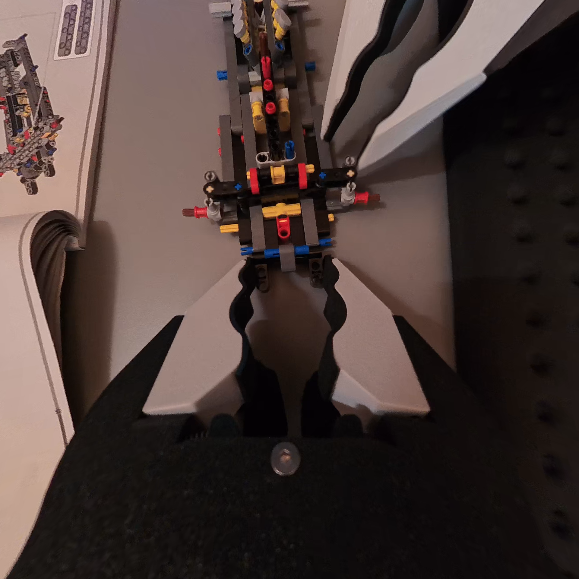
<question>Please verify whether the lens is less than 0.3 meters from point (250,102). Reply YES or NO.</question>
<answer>YES</answer>
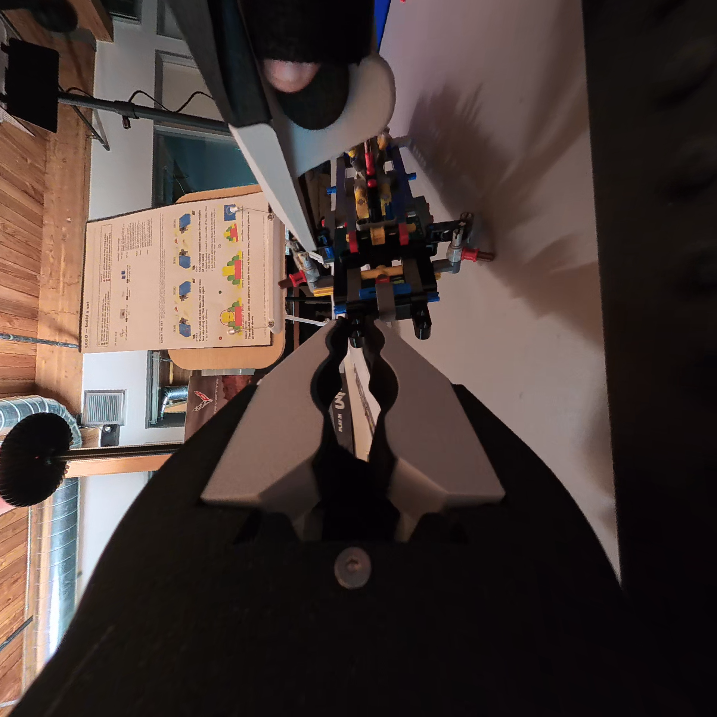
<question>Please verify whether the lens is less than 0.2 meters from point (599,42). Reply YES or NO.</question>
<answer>YES</answer>
